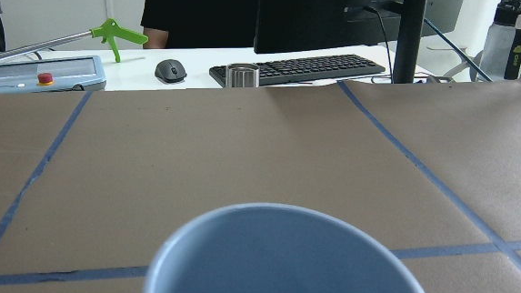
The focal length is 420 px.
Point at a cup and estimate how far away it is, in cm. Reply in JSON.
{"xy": [240, 75], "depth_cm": 70.1}
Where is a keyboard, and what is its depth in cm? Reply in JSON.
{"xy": [345, 65], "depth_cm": 108.9}
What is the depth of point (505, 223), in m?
0.356
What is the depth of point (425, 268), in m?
0.306
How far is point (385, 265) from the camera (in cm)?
15.6
